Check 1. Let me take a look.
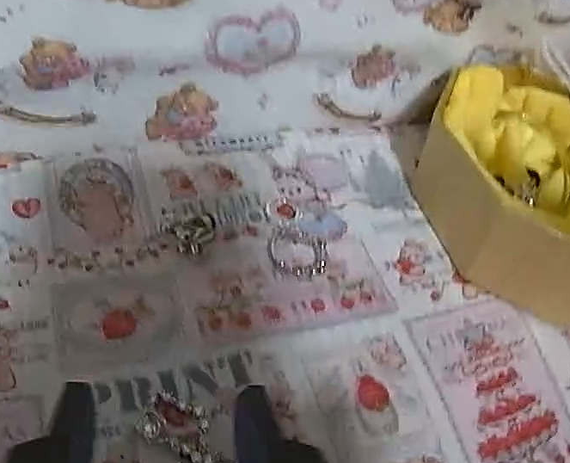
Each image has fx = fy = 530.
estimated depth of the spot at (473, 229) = 19.2 cm
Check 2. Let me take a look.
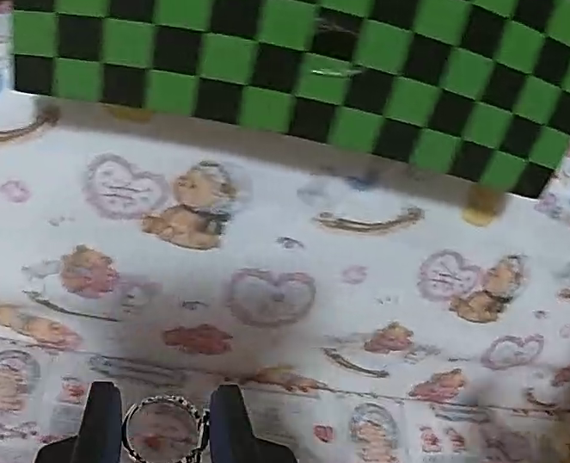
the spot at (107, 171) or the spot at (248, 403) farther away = The spot at (248, 403)
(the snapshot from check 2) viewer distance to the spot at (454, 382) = 26.2 cm
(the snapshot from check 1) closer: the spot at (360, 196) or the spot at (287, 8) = The spot at (287, 8)
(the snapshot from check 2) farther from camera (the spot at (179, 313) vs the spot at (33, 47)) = The spot at (179, 313)
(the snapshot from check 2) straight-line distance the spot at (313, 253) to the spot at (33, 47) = 12.3 cm
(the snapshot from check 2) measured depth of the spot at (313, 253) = 20.0 cm
